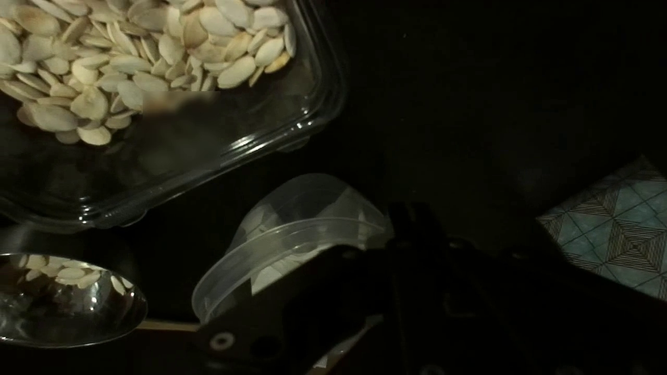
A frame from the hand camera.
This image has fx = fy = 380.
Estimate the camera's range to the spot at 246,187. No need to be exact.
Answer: Looking through the camera, the spot at 246,187 is about 30 centimeters away.
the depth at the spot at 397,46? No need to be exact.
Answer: The spot at 397,46 has a depth from the camera of 24 centimeters.
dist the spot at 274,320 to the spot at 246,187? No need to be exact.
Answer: The Euclidean distance from the spot at 274,320 to the spot at 246,187 measures 22 centimeters.
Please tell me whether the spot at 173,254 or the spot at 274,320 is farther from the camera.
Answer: Looking at the spot at 173,254 and the spot at 274,320, the one further back is the spot at 173,254.
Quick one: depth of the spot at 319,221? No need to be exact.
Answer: In camera coordinates, the spot at 319,221 has a depth of 22 centimeters.
